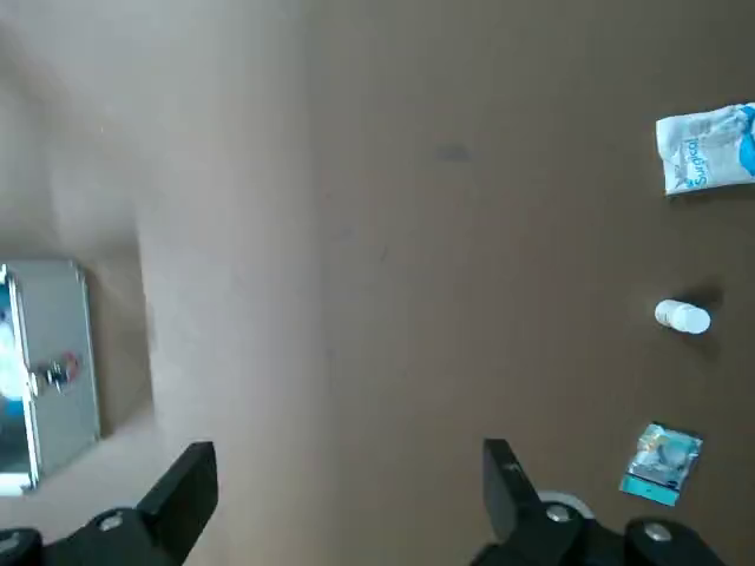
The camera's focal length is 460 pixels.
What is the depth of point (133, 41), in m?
0.55
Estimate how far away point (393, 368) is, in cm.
59.2
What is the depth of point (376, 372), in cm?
59.3
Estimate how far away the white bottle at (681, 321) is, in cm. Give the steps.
Physical span ~ 3.4 cm
Edge pixels: (679, 332), (686, 303)
Span in the image = sqrt((686 - 679)**2 + (332 - 303)**2) = 30 px
Distance = focal length * physical span / span in the image = 460 * 3.4 / 30 = 52.1 cm
